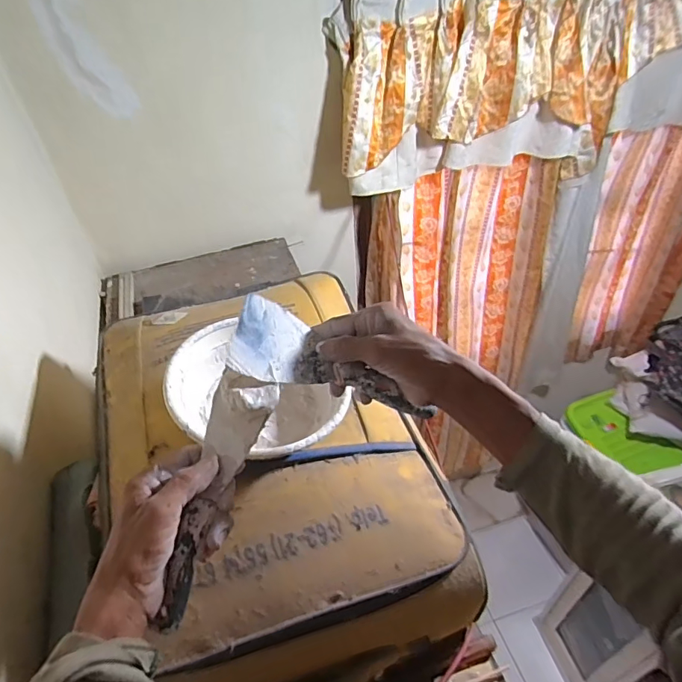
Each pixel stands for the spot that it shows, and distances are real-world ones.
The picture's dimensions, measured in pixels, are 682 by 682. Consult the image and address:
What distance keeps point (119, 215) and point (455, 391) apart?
1.149m

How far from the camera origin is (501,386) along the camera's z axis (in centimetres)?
39.3

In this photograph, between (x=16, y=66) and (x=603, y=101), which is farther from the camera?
(x=603, y=101)

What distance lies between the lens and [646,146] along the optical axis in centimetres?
172.1

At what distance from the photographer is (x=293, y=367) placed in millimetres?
421

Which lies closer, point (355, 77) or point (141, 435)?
point (141, 435)

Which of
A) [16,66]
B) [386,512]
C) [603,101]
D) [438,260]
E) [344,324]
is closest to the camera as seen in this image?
[344,324]

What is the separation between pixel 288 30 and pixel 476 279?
1.053m

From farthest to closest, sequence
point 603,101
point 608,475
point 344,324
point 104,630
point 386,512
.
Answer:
point 603,101, point 386,512, point 344,324, point 608,475, point 104,630

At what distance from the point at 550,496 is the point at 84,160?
48.83 inches

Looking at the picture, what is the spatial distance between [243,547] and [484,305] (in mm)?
1594

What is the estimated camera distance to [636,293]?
210.0cm

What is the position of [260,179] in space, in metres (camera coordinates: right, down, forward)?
(-0.225, -0.446, 1.363)

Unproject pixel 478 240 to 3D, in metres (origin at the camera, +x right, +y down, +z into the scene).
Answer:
(0.475, -0.349, 1.737)

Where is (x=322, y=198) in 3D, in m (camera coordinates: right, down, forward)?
(-0.056, -0.409, 1.422)

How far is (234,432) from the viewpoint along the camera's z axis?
15.20 inches

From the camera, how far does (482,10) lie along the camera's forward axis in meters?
1.218

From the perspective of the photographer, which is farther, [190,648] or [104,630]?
[190,648]

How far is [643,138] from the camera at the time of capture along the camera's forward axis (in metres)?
1.702

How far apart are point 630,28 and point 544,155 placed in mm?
354

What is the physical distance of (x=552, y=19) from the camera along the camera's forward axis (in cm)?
127.7

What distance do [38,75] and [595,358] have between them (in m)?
2.305

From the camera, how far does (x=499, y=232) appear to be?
1.726m
